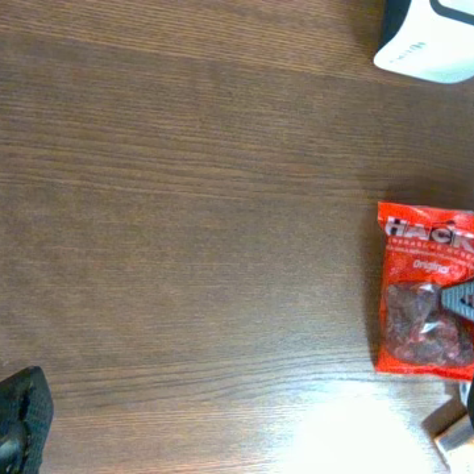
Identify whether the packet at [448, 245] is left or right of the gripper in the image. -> right
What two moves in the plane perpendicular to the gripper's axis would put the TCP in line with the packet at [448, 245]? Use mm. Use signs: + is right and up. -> [156, -93]
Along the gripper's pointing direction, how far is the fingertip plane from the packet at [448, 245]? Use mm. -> 251
